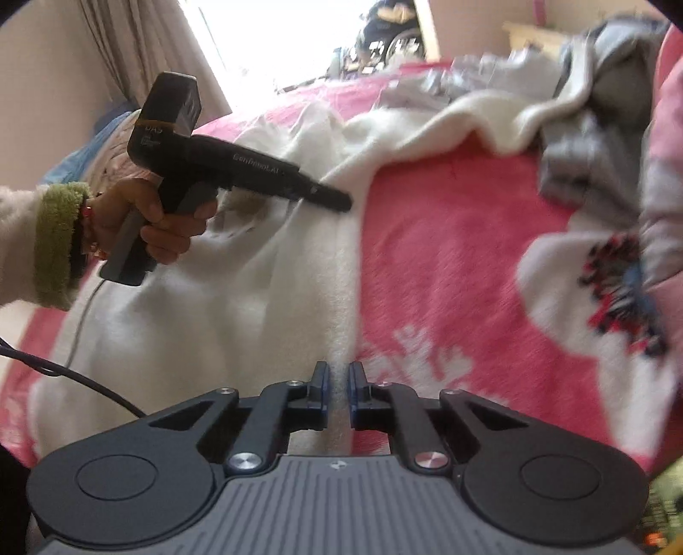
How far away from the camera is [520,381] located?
159 millimetres

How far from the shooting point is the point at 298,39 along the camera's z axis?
2149 mm

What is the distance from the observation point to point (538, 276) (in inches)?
7.70

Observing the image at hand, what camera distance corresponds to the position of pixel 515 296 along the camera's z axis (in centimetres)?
19.3

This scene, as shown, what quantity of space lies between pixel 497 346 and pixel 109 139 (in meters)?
0.705

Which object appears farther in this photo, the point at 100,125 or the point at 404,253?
the point at 100,125

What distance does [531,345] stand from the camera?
170 mm

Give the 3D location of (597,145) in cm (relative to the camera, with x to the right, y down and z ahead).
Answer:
(23.5, -13.9, 20.1)

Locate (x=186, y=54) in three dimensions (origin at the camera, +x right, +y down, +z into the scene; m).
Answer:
(-0.844, -1.281, 1.171)

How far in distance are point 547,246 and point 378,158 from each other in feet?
0.626

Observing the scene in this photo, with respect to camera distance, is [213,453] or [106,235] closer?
[213,453]

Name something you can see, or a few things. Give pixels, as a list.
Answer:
- black cable (86, 379)

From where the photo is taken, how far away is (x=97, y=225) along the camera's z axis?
21.8cm

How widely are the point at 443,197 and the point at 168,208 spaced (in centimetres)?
23.9

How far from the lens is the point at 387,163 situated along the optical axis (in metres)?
0.334

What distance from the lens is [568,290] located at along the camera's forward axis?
7.24 inches

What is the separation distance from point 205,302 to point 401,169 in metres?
0.240

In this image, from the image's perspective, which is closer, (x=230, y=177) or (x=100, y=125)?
(x=230, y=177)
